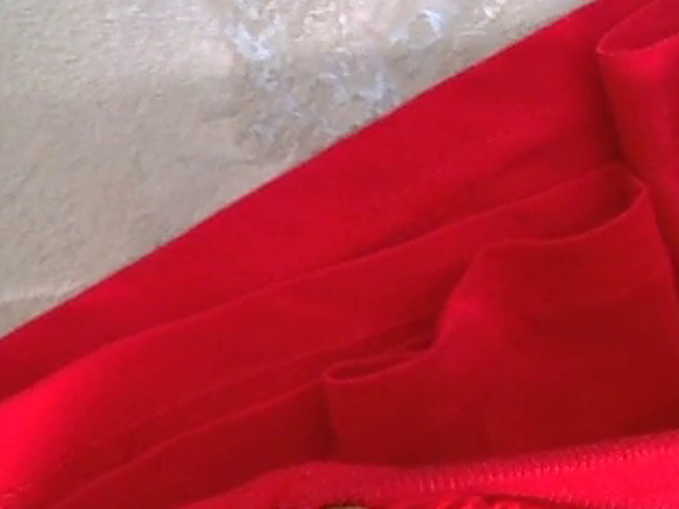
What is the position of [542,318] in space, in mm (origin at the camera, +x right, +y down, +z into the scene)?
(34, 10, 142)

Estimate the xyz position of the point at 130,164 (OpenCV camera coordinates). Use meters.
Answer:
(-0.031, -0.013, 0.122)

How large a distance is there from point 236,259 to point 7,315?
3.4 centimetres

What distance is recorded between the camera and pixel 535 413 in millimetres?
141

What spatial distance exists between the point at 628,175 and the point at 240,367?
0.074 meters

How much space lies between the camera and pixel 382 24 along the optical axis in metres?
0.133

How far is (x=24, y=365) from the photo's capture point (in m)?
0.120

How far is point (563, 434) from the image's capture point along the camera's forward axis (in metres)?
0.144

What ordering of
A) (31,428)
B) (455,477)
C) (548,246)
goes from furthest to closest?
(548,246), (31,428), (455,477)

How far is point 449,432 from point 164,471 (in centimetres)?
4.4

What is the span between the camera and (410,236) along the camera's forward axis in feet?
0.453

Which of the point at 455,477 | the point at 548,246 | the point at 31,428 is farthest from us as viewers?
the point at 548,246

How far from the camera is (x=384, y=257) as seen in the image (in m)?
0.134

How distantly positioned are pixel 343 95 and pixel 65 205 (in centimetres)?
4.6

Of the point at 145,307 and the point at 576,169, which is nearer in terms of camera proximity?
the point at 145,307

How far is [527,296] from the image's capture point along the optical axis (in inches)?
5.51

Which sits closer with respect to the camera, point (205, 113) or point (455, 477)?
point (455, 477)

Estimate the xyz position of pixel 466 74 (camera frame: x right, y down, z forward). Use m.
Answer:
(0.021, -0.030, 0.138)

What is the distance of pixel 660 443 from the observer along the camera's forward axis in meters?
0.103

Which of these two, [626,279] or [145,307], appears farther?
[626,279]

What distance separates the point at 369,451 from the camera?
0.129m

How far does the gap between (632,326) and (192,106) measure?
0.084 metres
